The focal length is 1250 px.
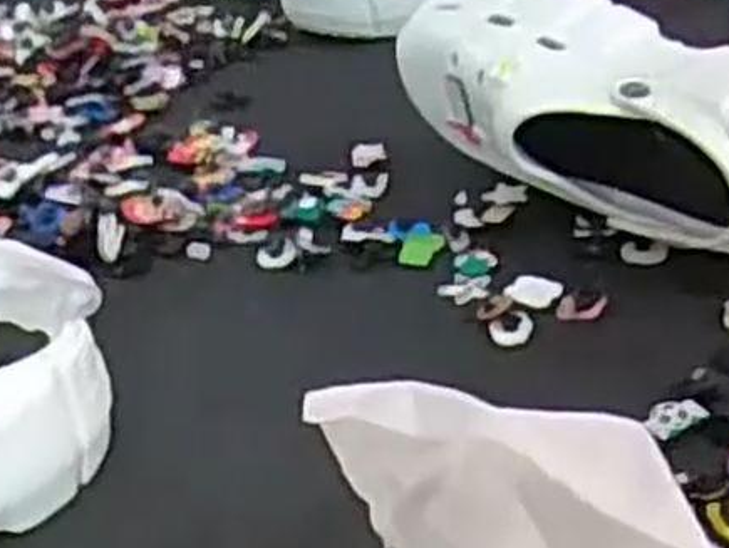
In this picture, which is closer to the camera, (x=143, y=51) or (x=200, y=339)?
(x=200, y=339)

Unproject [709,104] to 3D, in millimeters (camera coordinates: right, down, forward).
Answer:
(174, -85, 625)

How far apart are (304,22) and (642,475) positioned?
83.7 centimetres

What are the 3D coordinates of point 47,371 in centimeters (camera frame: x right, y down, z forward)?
(-13.3, 4.1, 53.1)

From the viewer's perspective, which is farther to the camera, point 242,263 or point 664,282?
point 242,263

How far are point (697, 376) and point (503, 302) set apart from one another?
0.12 m

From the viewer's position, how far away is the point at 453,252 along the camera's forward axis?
0.71m

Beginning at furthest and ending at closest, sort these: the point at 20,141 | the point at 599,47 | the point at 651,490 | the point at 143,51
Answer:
the point at 143,51 > the point at 20,141 > the point at 599,47 > the point at 651,490

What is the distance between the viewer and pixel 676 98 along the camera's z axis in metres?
0.63

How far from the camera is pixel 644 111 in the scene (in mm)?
621

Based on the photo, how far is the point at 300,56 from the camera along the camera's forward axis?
1.00 meters

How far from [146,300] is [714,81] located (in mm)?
327

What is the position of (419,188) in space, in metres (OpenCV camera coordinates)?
(0.034, -0.053, 0.776)

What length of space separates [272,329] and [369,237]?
9.9cm

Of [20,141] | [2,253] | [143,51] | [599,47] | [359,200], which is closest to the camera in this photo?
[2,253]

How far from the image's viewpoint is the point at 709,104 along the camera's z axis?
62.5 centimetres

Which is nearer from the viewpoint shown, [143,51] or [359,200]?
[359,200]

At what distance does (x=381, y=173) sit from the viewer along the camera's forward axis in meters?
0.80

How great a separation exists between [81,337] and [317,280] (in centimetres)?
18.1

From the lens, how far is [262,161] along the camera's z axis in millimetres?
835

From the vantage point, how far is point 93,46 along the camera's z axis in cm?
103.0

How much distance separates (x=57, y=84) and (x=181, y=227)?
0.27 metres

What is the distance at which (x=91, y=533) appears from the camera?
0.54 meters
